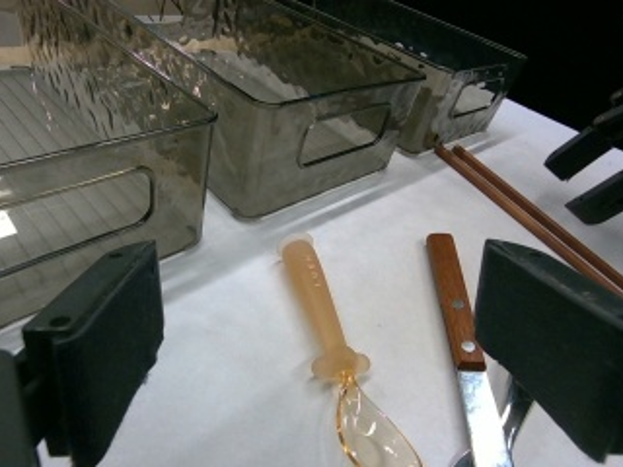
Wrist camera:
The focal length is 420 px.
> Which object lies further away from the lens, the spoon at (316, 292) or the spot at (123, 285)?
The spoon at (316, 292)
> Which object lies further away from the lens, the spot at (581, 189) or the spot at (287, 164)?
The spot at (581, 189)
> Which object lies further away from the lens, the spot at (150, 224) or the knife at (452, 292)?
The knife at (452, 292)
